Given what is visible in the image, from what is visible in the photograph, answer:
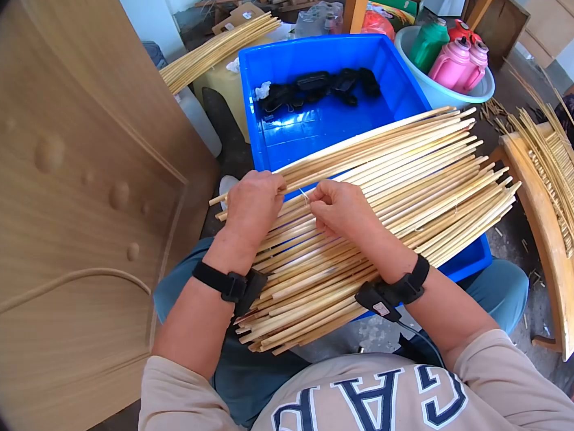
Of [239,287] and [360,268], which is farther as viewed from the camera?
[360,268]

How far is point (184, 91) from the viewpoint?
0.619 m

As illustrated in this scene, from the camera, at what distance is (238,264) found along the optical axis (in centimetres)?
29.4

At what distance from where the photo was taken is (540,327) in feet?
1.952

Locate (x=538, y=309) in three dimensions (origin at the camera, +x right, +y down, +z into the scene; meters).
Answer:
(1.102, 0.440, 0.621)

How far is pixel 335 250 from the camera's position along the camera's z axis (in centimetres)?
37.1

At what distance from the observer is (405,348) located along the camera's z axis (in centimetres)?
39.2

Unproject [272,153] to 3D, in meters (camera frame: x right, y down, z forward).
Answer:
(-0.038, -0.153, 0.611)

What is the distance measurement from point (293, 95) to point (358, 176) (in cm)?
36.6

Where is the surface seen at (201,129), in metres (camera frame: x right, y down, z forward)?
(-0.260, -0.251, 0.685)

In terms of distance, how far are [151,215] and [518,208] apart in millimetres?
1289

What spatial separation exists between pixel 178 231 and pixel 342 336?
58.6cm

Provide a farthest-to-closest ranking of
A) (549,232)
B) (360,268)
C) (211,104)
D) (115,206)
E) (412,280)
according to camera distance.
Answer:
(211,104), (549,232), (115,206), (360,268), (412,280)

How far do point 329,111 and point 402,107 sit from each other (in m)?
0.194

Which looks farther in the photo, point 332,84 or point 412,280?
point 332,84

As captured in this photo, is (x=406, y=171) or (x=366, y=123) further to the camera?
(x=366, y=123)

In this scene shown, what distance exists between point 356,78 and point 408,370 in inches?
27.85

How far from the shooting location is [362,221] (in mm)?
293

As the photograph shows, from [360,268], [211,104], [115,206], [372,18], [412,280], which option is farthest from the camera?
[211,104]

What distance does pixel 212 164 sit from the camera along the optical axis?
0.784m

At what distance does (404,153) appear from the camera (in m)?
0.407

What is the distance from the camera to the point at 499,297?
30.2cm

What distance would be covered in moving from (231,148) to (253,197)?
24.57 inches
